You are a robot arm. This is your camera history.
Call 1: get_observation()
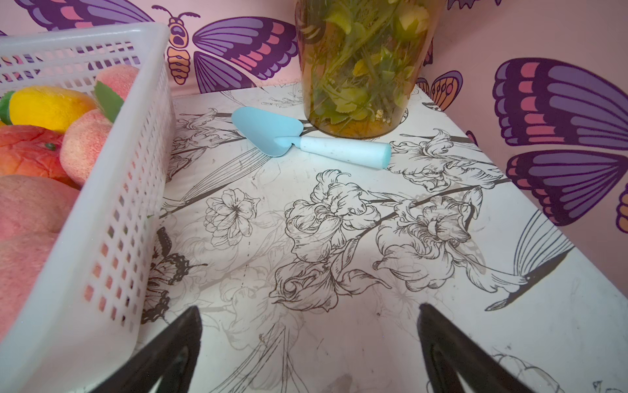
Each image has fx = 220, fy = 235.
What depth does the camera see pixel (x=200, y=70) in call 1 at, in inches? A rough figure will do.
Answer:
15
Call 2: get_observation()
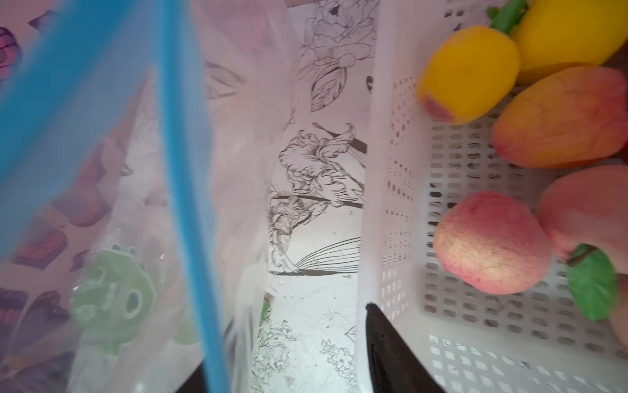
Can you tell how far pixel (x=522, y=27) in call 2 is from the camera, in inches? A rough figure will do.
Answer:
7
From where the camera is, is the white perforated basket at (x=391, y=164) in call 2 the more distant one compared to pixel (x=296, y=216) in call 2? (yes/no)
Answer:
No
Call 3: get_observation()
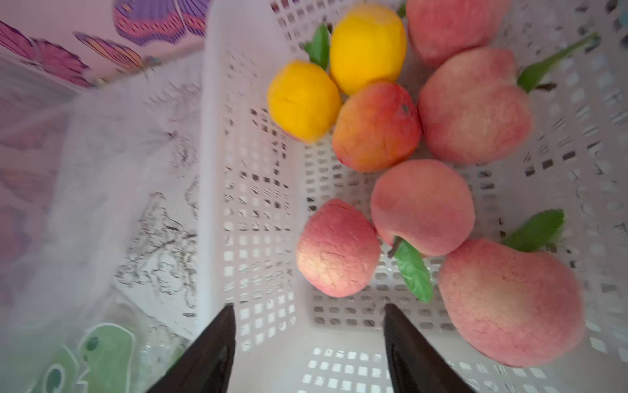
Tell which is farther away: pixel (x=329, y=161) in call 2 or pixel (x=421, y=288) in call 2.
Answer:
pixel (x=329, y=161) in call 2
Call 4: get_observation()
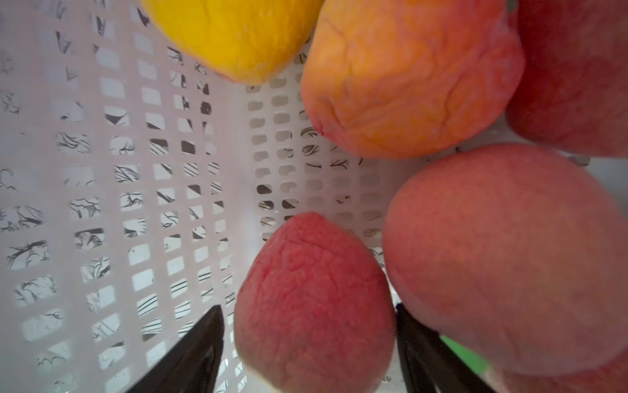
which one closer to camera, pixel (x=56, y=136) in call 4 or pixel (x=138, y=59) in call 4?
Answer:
pixel (x=56, y=136) in call 4
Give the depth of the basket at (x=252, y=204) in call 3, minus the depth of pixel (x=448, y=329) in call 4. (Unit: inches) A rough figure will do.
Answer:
5
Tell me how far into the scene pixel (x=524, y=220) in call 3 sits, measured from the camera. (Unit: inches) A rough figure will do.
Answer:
7
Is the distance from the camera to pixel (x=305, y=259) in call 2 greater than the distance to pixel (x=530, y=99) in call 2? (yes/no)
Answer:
Yes
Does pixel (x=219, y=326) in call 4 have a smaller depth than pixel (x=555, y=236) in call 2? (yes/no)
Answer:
Yes
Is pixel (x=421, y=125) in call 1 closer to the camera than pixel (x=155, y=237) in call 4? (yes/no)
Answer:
No
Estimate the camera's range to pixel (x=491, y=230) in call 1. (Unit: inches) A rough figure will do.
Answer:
8
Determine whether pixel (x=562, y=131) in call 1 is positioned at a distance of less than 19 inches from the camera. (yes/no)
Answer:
Yes
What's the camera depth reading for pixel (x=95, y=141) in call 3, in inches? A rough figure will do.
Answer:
17
